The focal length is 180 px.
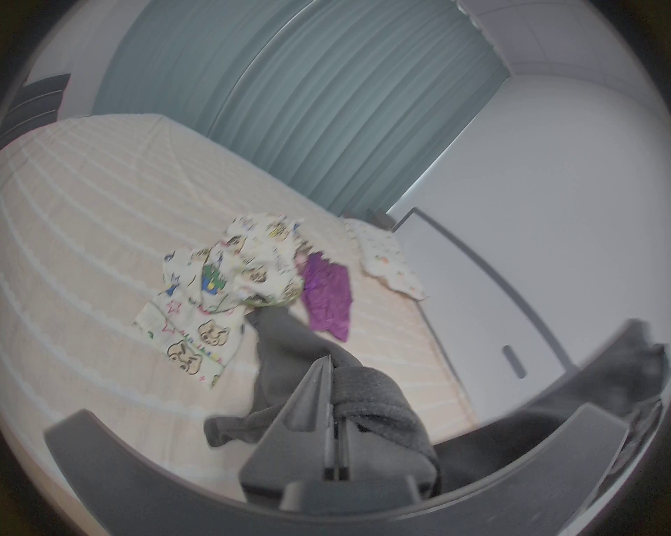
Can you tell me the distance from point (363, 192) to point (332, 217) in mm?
581

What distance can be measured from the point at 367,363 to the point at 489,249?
2.878 feet

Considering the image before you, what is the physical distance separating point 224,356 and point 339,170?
154.5 centimetres

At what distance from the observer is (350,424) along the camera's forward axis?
0.051 meters

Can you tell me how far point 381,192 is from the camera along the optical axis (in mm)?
1626

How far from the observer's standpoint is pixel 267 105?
1.021 metres

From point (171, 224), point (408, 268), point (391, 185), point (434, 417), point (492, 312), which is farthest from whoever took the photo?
point (391, 185)

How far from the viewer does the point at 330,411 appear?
0.055 metres

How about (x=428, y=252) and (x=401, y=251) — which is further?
(x=401, y=251)

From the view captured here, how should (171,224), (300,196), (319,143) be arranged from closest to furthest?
1. (171,224)
2. (300,196)
3. (319,143)

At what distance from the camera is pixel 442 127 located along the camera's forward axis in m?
1.237

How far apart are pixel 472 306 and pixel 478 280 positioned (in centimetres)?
13.7

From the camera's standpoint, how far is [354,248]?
100.9 cm

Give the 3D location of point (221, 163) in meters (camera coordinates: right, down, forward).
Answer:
(-0.541, -0.499, 0.709)

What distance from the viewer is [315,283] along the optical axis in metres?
0.421

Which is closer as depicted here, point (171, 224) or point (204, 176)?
point (171, 224)

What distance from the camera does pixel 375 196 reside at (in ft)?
5.413

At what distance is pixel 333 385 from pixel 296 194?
1.202m

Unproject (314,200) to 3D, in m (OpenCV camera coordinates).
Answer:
(-0.179, -0.596, 1.553)

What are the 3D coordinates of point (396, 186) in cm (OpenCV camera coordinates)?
(58.7, -77.6, 159.3)

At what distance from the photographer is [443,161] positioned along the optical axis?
1337mm

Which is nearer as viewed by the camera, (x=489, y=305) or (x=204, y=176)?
(x=204, y=176)

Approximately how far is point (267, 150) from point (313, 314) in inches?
55.60
